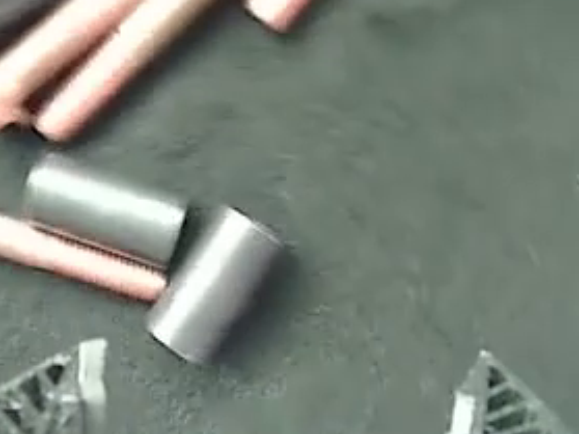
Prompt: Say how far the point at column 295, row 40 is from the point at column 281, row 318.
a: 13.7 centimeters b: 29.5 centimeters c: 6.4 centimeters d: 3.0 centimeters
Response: c

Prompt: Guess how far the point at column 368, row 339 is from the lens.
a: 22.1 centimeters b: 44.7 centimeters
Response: a

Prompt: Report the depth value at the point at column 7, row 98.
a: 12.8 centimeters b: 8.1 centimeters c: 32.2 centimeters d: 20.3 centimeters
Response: d

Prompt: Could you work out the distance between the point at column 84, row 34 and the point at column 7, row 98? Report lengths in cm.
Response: 2.2 centimeters

